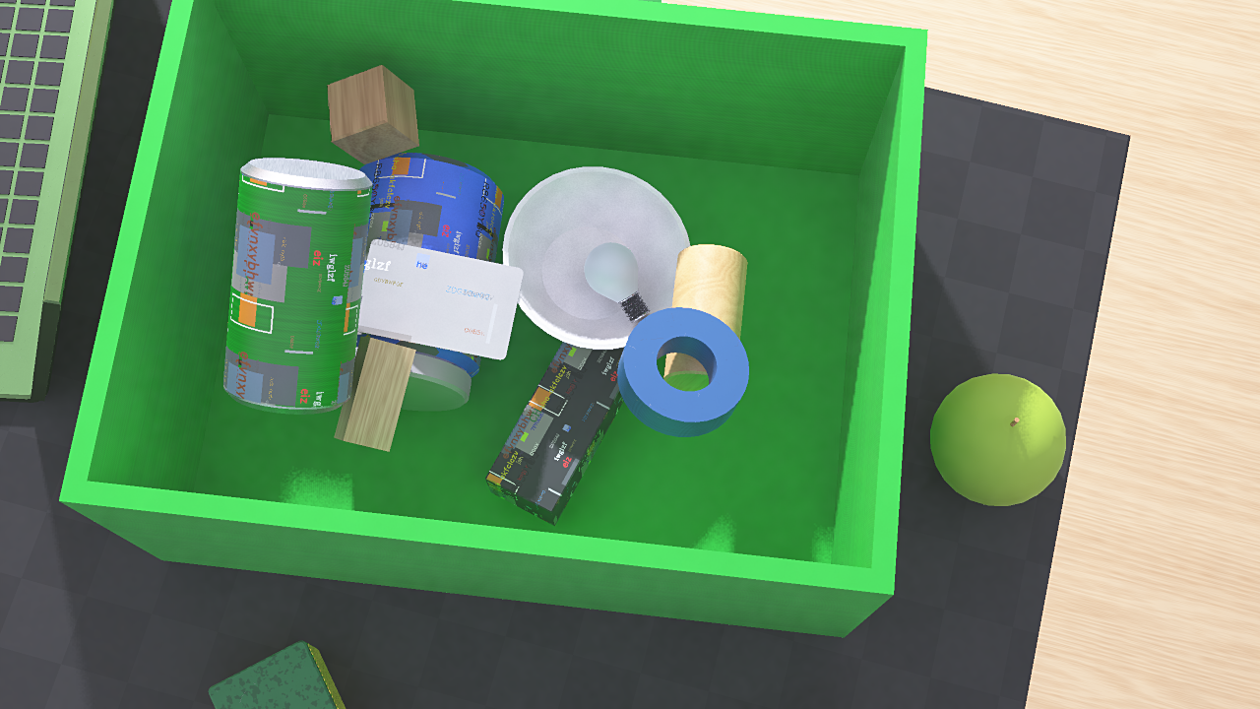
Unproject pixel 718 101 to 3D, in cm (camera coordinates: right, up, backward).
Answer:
(5.1, 14.7, -88.8)

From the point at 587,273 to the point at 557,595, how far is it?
181mm

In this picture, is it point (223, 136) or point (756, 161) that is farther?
point (756, 161)

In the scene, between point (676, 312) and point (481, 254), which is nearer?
point (676, 312)

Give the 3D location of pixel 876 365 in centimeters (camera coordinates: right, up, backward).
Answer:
(12.6, -0.6, -78.2)

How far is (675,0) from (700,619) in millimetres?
1324

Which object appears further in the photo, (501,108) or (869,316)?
(501,108)

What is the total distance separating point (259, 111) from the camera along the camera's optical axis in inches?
37.49

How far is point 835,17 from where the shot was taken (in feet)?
6.681

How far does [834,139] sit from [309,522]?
1.297ft

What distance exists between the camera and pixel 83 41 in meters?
0.979

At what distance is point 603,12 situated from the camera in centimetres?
80.9

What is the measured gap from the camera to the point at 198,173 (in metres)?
0.848

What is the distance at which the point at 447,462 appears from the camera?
90.7cm

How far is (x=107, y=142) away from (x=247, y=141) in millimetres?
105

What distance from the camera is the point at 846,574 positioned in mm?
721

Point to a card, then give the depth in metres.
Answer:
(439, 299), 0.842 metres

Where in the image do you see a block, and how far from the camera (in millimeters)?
[375, 394], 812 millimeters

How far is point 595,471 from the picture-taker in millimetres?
906
